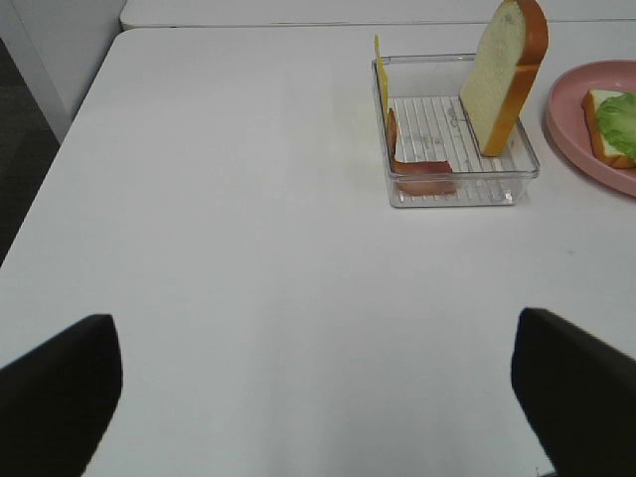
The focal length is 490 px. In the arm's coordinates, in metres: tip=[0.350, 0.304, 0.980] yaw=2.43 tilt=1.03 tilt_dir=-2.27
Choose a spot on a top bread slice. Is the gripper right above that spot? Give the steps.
Top bread slice: at (513, 44)
Going straight down, the gripper lands: below the picture
Offset right in the picture ~ 0.180 m
Offset up in the picture ~ 0.350 m
Picture right, in the arm's axes = (cos(yaw), sin(yaw)) = (cos(2.43), sin(2.43)) = (-0.757, 0.653)
Picture up, in the arm's axes = (-sin(yaw), cos(yaw)) = (-0.653, -0.757)
Move = offset right * picture right + offset up * picture up = 0.180 * (-0.757, 0.653) + 0.350 * (-0.653, -0.757) = (-0.365, -0.147) m
Target = tip + move = (0.350, 0.304) + (-0.365, -0.147) = (-0.015, 0.157) m
Length of the move = sqrt((-0.365)**2 + (-0.147)**2) = 0.393 m
Lined up (within 0.02 m)? 0.393 >= 0.02, so no
